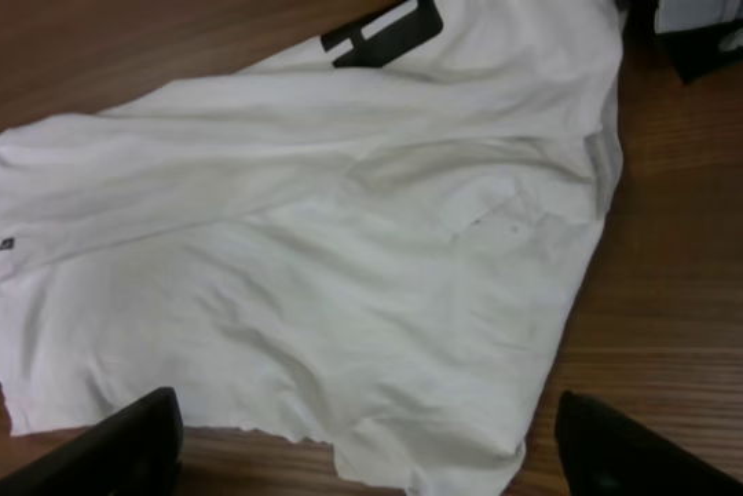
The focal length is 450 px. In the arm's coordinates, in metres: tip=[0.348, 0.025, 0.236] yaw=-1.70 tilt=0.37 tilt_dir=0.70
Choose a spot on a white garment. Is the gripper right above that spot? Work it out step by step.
White garment: pixel (289, 241)
Spot straight below the gripper: (471, 237)
Offset right in the image ≈ -0.151 m
Offset up in the image ≈ -0.013 m
Image right, in the arm's axes = (cos(yaw), sin(yaw)) = (cos(-1.70), sin(-1.70)) = (-0.129, -0.992)
Image up, in the arm's axes = (-sin(yaw), cos(yaw)) = (0.992, -0.129)
Move = offset right · image right + offset up · image up = -0.151 · (-0.129, -0.992) + (-0.013) · (0.992, -0.129) = (0.007, 0.151) m
New position = tip + move = (0.348, 0.025) + (0.007, 0.151) = (0.355, 0.176) m
Length of the move = √(0.007² + 0.151²) = 0.151 m
Lined up (within 0.02 m)? 0.151 ≥ 0.02, so no
